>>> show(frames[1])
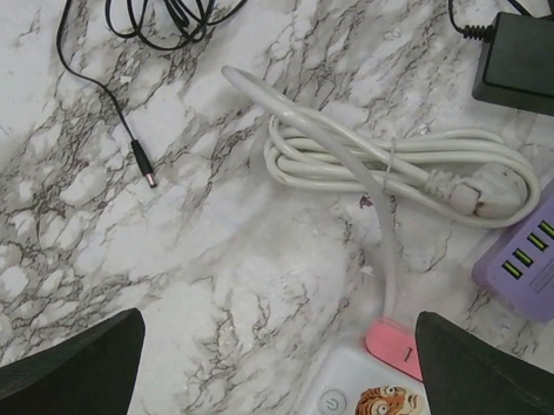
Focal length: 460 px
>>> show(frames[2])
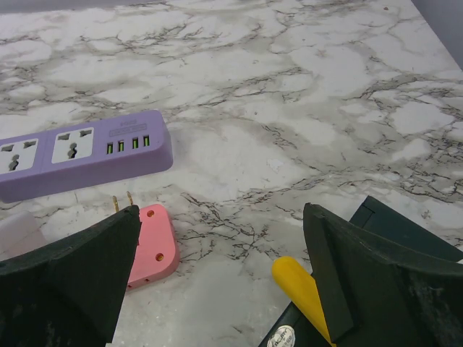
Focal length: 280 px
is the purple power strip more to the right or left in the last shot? left
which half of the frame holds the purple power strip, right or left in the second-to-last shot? right
